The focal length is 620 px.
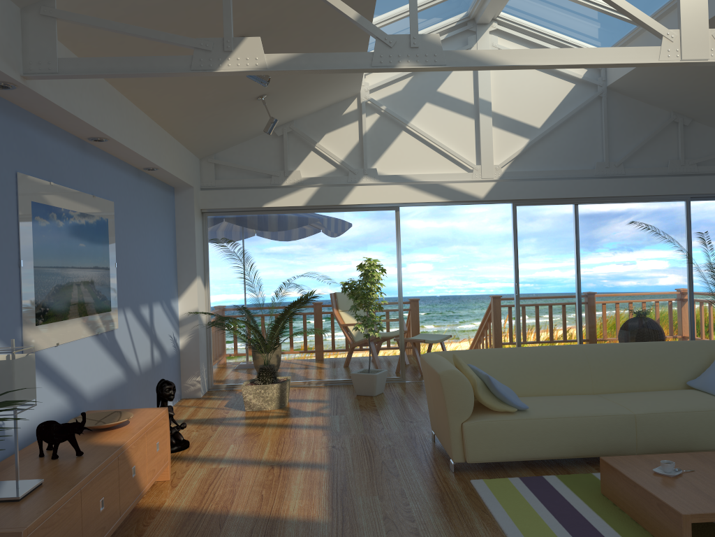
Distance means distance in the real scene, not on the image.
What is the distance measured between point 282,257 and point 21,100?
3.97 m

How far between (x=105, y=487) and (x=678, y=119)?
22.8 ft

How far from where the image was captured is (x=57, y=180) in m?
3.66

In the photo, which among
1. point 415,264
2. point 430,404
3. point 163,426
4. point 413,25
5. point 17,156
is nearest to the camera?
point 413,25

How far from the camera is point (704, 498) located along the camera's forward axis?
9.10 ft

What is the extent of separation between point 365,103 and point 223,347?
315 cm

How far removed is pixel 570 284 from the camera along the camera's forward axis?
23.1 feet

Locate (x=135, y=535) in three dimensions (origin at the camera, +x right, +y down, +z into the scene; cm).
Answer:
(-111, 133, 309)

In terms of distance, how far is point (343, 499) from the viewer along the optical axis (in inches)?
137

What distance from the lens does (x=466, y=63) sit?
9.73ft

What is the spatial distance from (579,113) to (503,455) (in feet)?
15.3

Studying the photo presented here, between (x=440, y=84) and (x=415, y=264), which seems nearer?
(x=440, y=84)

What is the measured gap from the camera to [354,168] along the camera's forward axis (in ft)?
22.6

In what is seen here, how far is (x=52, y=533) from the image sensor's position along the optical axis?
2.28m

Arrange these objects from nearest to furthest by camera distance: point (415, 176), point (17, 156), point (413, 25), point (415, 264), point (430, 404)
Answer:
point (413, 25) → point (17, 156) → point (430, 404) → point (415, 176) → point (415, 264)

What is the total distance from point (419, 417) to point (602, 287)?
3.04 metres

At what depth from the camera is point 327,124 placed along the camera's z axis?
6.94 meters

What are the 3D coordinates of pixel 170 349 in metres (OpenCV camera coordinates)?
(-1.84, 0.80, 6.09)

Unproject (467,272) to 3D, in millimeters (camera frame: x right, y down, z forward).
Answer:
(2408, 84, 13561)

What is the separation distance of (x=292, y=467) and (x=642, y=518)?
2.12 meters

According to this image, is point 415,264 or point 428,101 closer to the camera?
point 428,101

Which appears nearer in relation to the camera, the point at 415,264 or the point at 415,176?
the point at 415,176

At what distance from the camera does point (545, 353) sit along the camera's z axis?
4592 millimetres
